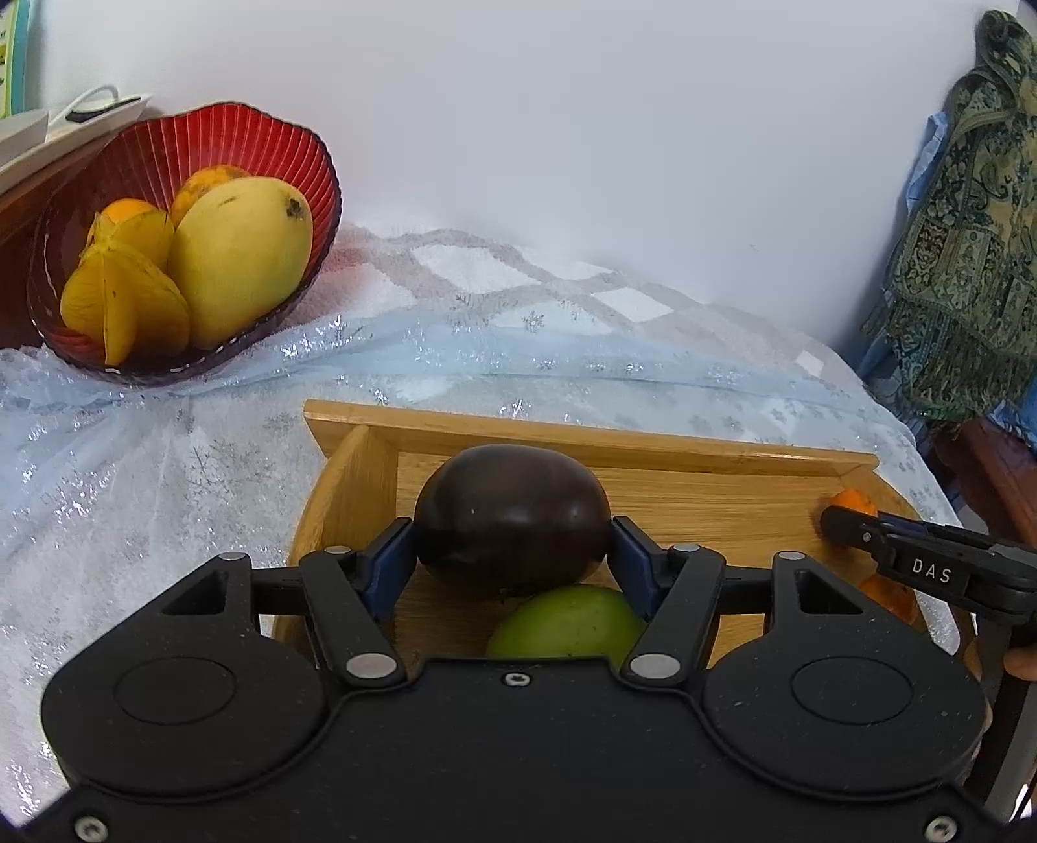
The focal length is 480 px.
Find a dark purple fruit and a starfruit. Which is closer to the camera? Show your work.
Dark purple fruit: at (512, 519), depth ≈ 12.3 cm
Starfruit: at (124, 305), depth ≈ 16.7 cm
Comparison: 12.3 < 16.7
Closer: dark purple fruit
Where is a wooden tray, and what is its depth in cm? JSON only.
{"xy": [584, 441], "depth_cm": 23.1}
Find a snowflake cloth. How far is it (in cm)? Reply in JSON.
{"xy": [195, 454], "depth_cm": 19.1}
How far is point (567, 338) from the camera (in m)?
0.325
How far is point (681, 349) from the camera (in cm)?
35.2
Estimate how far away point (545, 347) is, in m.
0.311
